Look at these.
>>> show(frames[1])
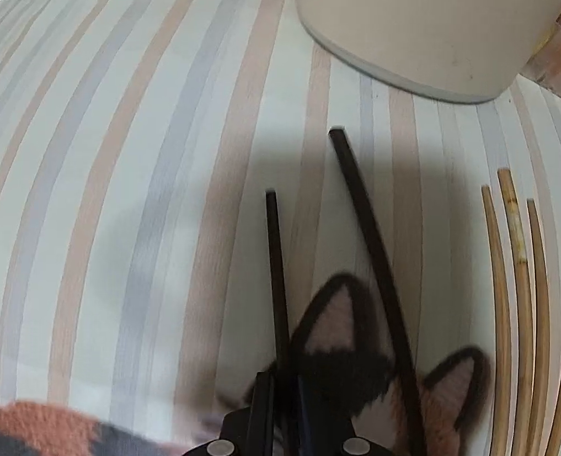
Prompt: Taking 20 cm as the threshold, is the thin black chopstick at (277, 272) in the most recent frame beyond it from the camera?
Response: no

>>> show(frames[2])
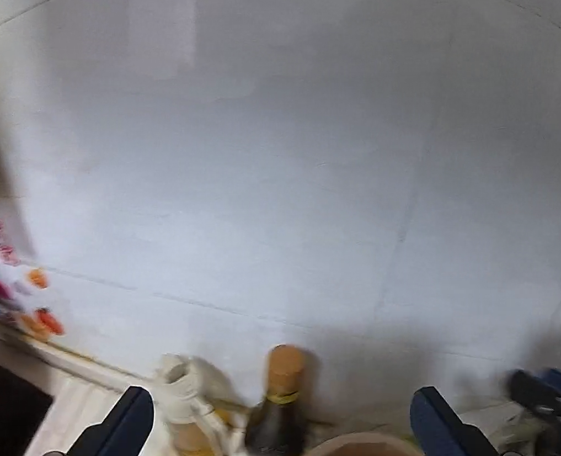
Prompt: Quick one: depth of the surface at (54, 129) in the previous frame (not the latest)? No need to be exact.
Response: 16 cm

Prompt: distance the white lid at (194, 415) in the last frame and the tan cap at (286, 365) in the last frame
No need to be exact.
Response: 12 cm

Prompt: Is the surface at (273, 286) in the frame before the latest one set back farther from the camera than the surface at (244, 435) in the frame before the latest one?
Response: yes

